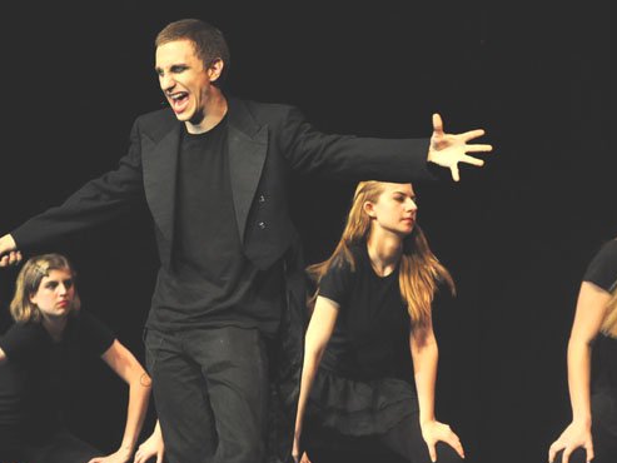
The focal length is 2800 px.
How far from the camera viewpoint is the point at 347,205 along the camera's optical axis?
35.2ft

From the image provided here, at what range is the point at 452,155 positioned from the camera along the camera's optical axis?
6279mm

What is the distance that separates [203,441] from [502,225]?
12.1ft

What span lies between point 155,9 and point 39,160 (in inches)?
30.3

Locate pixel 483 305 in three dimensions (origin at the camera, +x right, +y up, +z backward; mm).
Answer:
(643, -273, -10283)

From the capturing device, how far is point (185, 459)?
6709mm

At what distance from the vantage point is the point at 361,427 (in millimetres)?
9101

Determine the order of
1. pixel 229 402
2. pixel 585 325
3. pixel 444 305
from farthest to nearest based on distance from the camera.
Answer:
pixel 444 305
pixel 585 325
pixel 229 402

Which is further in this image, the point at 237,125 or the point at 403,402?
the point at 403,402

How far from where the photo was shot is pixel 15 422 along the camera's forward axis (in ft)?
31.2

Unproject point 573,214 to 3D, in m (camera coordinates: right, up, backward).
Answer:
(0.96, 0.06, -10.09)

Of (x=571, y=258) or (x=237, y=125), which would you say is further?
(x=571, y=258)

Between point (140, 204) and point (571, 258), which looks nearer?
point (140, 204)

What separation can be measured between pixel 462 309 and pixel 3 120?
1.90 meters

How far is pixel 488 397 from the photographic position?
10298mm

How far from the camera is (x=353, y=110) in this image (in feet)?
34.0

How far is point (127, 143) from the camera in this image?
10.7 m

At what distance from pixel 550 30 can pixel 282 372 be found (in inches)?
137

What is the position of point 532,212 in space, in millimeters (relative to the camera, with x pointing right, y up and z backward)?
(810, 70, -10120)

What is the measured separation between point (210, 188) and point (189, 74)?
0.90 feet

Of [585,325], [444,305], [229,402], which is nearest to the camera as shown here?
[229,402]

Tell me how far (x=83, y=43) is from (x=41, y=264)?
1.32m

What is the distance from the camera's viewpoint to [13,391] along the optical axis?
31.3 ft
